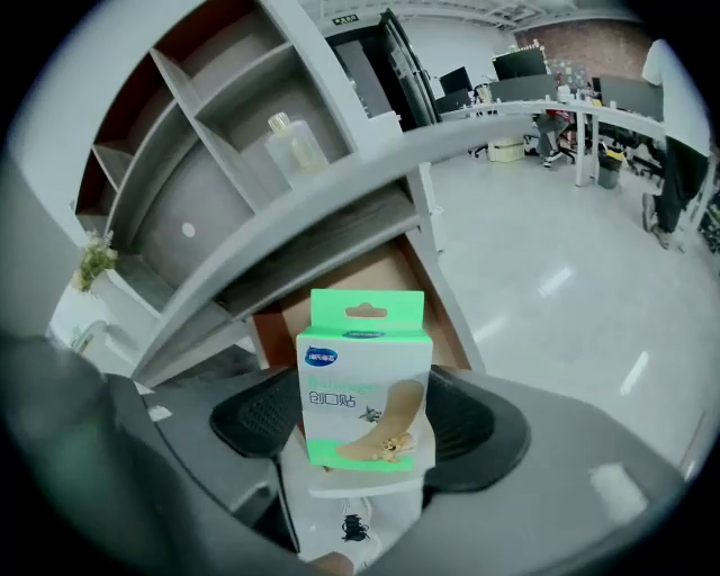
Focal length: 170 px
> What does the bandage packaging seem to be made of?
Thin cardboard
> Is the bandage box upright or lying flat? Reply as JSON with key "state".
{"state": "upright"}
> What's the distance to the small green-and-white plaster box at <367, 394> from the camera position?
approximately 7.9 cm
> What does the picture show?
A fisheye view of an office, with a gripper's dark pads around a small packaged box in front of a shelving unit, and desks and people in the background.
